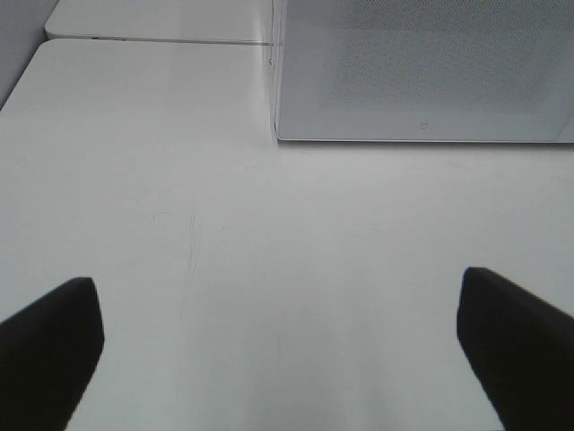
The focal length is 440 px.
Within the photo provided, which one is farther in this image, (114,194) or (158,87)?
(158,87)

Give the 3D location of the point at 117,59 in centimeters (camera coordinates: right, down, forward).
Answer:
(-24.3, -19.6, 64.3)

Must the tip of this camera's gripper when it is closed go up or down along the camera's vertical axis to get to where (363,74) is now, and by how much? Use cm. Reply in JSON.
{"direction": "up", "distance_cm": 15.8}

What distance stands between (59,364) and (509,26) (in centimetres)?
47.4

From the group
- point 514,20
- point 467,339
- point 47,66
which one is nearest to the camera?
point 467,339

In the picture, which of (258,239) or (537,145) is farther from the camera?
(537,145)

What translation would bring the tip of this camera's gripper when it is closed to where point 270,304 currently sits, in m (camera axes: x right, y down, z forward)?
(-0.013, 0.066, 0.275)

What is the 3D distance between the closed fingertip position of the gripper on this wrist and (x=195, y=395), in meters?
0.26

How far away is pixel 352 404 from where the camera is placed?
1.126 ft

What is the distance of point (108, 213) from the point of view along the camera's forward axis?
455mm

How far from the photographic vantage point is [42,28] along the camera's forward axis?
26.88 inches

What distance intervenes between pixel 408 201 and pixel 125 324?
1.012 feet

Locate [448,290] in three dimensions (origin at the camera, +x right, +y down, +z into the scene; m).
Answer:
(0.152, 0.088, 0.414)

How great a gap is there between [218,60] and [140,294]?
0.39 meters

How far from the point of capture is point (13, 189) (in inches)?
18.52

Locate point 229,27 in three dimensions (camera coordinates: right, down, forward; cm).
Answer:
(-9.1, -27.3, 72.1)

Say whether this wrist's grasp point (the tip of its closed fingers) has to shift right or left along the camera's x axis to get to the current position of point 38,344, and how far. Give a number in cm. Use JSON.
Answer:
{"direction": "left", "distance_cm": 5.1}

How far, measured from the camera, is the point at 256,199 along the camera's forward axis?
47.8cm

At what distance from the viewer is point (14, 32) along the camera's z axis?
595mm

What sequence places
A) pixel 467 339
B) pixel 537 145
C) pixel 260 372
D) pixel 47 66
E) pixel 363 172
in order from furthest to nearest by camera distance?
pixel 47 66 → pixel 537 145 → pixel 363 172 → pixel 260 372 → pixel 467 339

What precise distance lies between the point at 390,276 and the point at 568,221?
214 mm

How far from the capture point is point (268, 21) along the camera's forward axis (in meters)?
0.74

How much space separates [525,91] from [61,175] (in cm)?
51.7

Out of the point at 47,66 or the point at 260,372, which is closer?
the point at 260,372

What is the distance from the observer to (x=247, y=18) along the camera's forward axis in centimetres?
74.2

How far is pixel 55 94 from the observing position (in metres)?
0.58

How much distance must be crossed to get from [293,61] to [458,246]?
0.25 m
